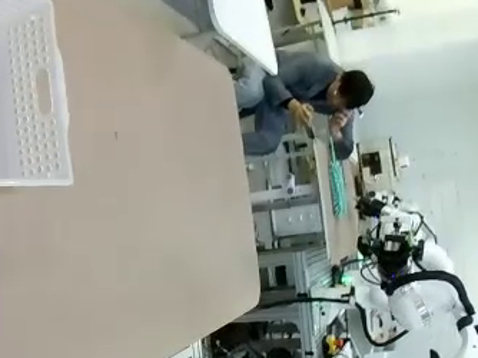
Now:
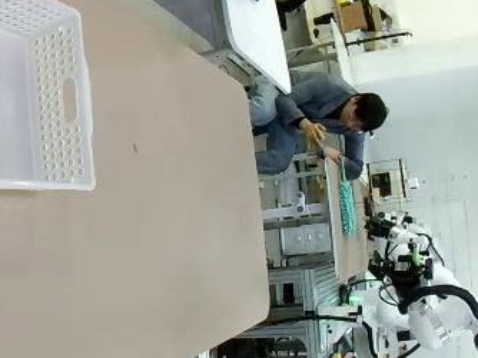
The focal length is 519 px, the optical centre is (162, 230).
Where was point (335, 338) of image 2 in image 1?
[328, 320]
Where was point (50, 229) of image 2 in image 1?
[29, 226]
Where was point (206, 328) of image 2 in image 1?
[196, 319]
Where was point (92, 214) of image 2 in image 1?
[72, 208]
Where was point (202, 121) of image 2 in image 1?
[186, 106]
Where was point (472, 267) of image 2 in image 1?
[465, 244]
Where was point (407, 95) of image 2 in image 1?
[395, 72]
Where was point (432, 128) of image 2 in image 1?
[422, 105]
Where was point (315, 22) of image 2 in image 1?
[301, 1]
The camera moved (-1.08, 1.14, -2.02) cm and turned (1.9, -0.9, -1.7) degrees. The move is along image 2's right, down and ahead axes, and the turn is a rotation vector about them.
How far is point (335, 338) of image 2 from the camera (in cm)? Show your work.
In image 1: (328, 320)
Lens distortion: too large to triangulate
Depth ≈ 244.1 cm
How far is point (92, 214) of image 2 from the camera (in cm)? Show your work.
In image 1: (72, 208)
Lens distortion: small
With the camera's turn undone = (72, 208) rotated by (-1.9, 0.9, 1.7) degrees = (81, 223)
Shift in x = 81 − 92 = -11 px
Pixels from centre = 81 − 162 = -81 px
Depth = (focal length × move right − pixels from centre × move ahead) / shift = (519 × (-1.08) − (-81) × (-2.02)) / (-11) = (-560.52 − 163.62) / (-11) = -724.14 / (-11) = 65.8 cm
